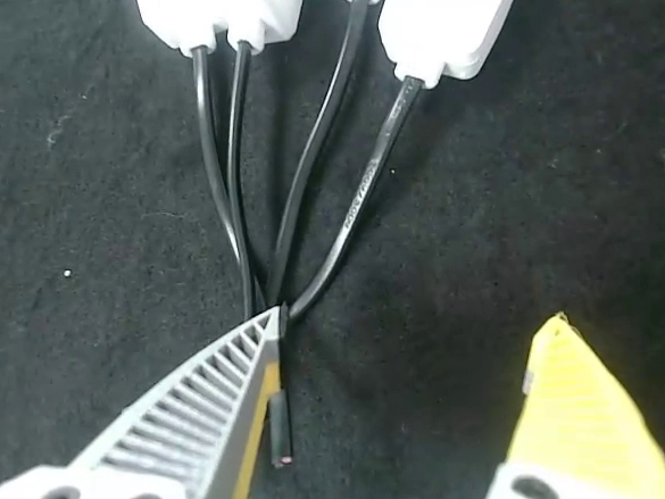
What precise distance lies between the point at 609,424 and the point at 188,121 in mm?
148

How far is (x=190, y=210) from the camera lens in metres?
0.17

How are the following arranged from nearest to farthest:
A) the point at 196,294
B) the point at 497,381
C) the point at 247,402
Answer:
1. the point at 247,402
2. the point at 497,381
3. the point at 196,294

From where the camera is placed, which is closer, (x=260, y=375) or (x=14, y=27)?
(x=260, y=375)

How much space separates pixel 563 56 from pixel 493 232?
0.05 meters

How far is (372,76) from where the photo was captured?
0.16m

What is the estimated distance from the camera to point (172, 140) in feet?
0.58

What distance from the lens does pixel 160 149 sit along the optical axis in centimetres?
17.6

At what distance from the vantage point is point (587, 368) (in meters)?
0.11

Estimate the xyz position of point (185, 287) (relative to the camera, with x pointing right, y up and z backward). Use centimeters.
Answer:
(-4.8, -1.2, -16.7)

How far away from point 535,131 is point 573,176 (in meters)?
0.02

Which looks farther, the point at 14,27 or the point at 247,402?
the point at 14,27

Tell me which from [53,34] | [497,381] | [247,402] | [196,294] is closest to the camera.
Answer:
[247,402]

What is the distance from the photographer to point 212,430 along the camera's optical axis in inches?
3.50

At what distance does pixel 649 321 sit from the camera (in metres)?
0.13

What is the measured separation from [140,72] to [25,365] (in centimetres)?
11.2

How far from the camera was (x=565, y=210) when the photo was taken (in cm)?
13.9

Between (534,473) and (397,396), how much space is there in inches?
2.78

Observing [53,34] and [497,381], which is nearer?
[497,381]

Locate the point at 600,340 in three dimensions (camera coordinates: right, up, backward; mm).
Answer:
(67, -23, -133)

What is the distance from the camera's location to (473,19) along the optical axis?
0.13 m

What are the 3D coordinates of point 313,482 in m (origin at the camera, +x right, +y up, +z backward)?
(-0.006, -0.065, -0.147)
